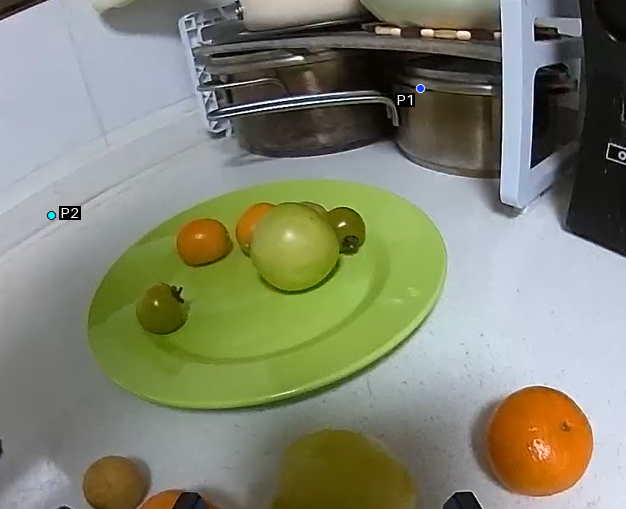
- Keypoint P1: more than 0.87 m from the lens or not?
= No
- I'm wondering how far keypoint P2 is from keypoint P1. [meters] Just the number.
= 0.401
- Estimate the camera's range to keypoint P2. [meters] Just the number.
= 0.472
